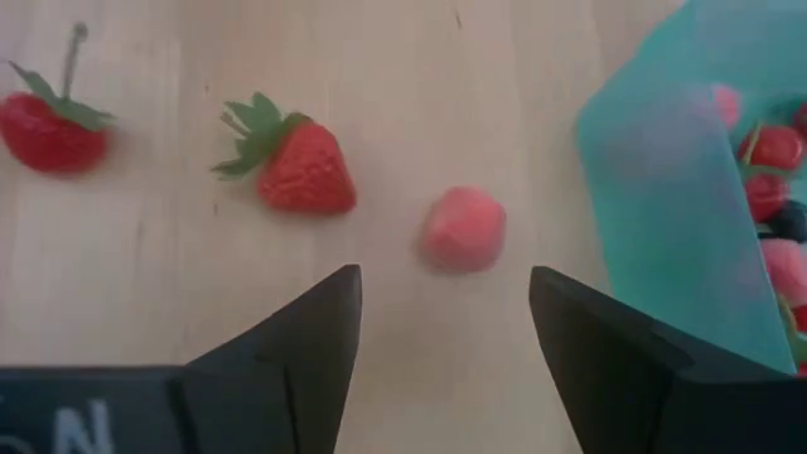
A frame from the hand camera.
Taking horizontal pixel position as a number rising toward the right, does the red strawberry @ (304, 178) score lower than the pink fruit @ (463, 232)?
Options: no | yes
Answer: yes
If the pink fruit @ (463, 232) and the red strawberry @ (304, 178) traded places, would the red strawberry @ (304, 178) end up to the right or left of the pink fruit @ (463, 232)?
Options: left | right
Answer: right
